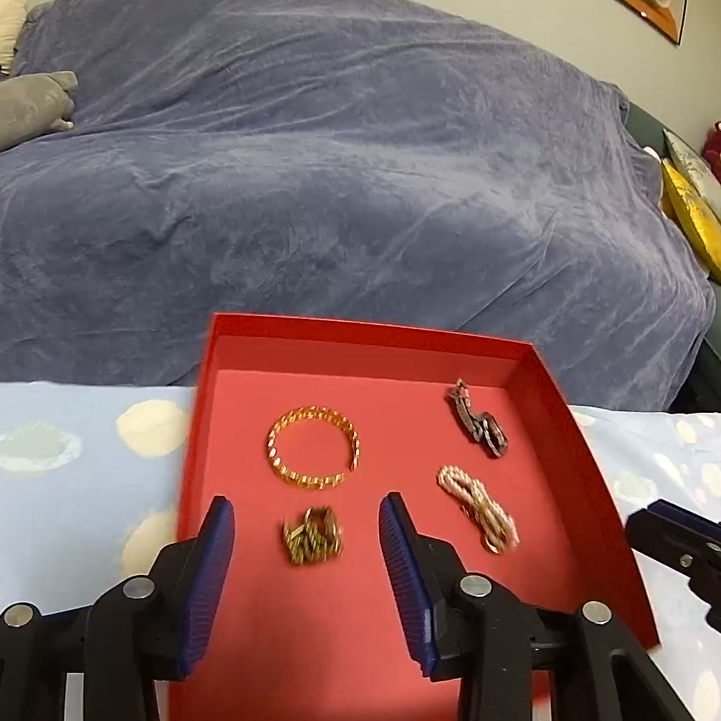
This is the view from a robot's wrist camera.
(1) Is the blue-grey throw farther from the camera than the red tray, or is it the other way around?
Solution: blue-grey throw
(2) checking depth order, the dark silver watch near (478, 419) or the gold watch near (311, 535) nearer the camera?
Solution: gold watch
(3) need distance the gold watch near (311, 535) to the blue-grey throw near (292, 186)
Give it in mm. Number only.
Solution: 591
(4) What's the gold watch near (311, 535)'s width? Give it in mm. Number only.
Solution: 30
